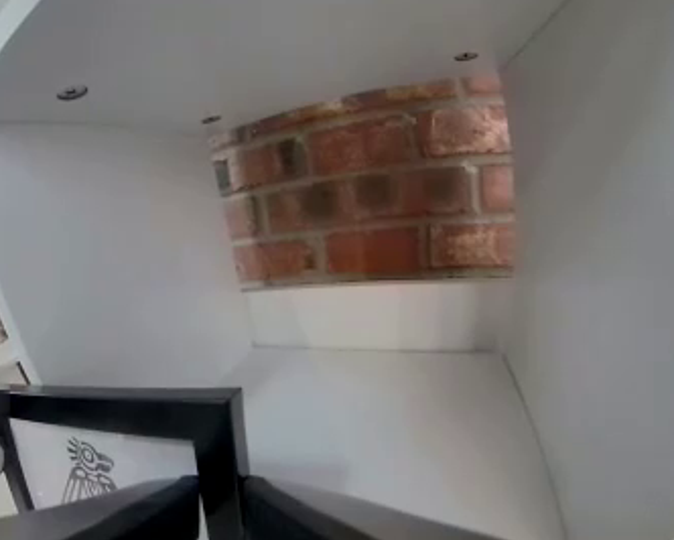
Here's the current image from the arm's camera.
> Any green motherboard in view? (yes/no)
No.
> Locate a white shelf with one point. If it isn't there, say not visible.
<398, 419>
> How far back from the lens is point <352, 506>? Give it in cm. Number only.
7.7
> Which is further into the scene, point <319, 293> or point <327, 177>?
point <327, 177>
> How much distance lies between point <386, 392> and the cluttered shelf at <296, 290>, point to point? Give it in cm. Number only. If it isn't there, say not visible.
not visible
